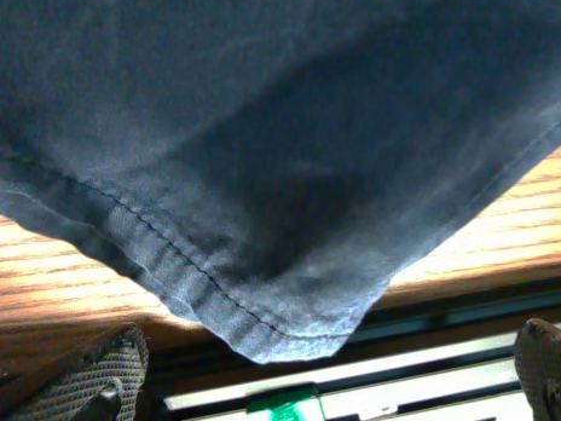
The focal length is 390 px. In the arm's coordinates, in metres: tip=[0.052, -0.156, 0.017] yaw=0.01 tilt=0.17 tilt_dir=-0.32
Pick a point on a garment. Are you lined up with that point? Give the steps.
Garment: pixel (252, 136)
Spot straight below the gripper: (326, 333)
Error right in the image ≈ -0.015 m
Error up in the image ≈ 0.045 m
Image right, in the arm's axes = (cos(yaw), sin(yaw)) = (cos(0.01), sin(0.01)) = (1.000, 0.010)
Image up, in the arm's axes = (-sin(yaw), cos(yaw)) = (-0.010, 1.000)
Move = error right × image right + error up × image up = -0.015 × (1.000, 0.010) + 0.045 × (-0.010, 1.000) = (-0.015, 0.045) m
New position = tip + move = (0.052, -0.156) + (-0.015, 0.045) = (0.037, -0.111) m
Length of the move = √((-0.015)² + 0.045²) = 0.047 m
Lined up (within 0.02 m)? 0.047 ≥ 0.02, so no
